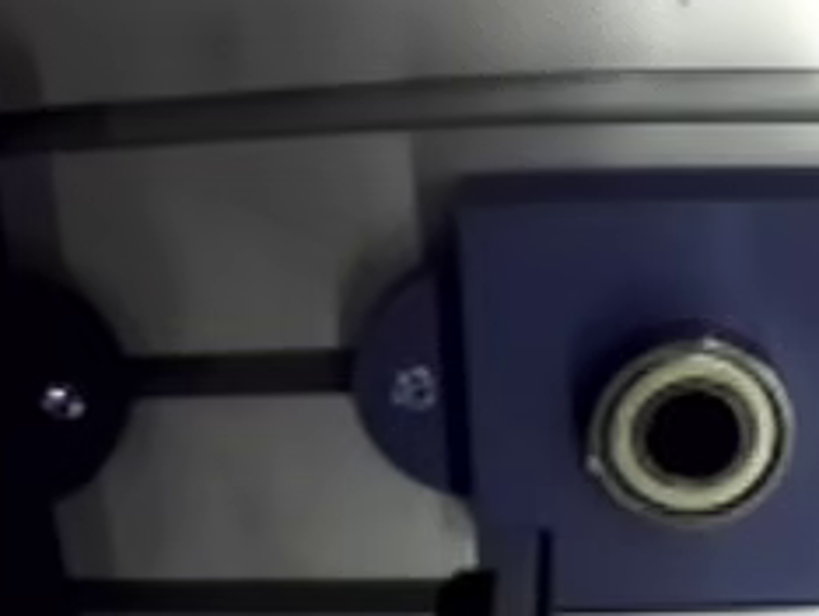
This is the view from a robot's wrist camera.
From the image, the width of the metal bearing seen at column 687, row 432 is estimated at 0.034m.
The estimated depth of the metal bearing seen at column 687, row 432 from the camera is 0.227m.
